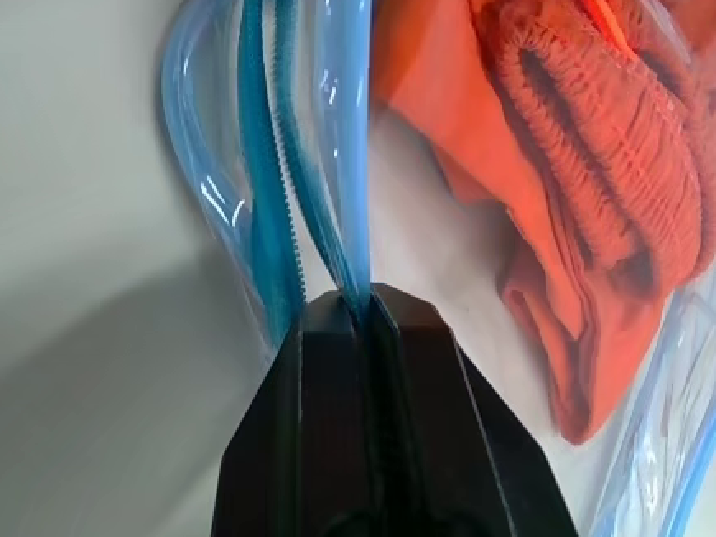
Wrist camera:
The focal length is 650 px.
Q: What distance is there between point column 553, row 363 and point column 571, row 106? (Unit: centimeters) Answer in JSON.
A: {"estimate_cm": 7.0}
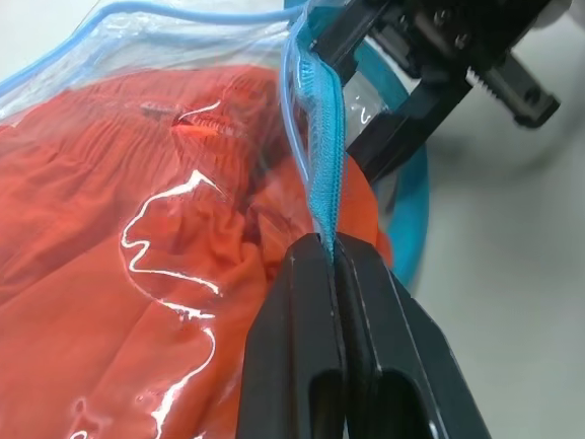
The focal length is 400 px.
Q: What distance is there between point column 422, row 201 and point column 455, row 199? (Unit: centimeters) Answer in JSON.
A: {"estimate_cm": 1.7}
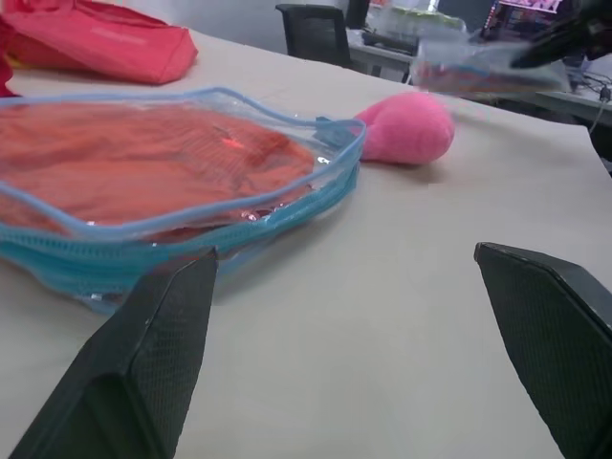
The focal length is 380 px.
Q: What distance is there between point column 305, row 269 and point column 491, row 294? (Unit: centimeters) Answer in JSON.
A: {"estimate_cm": 12.6}
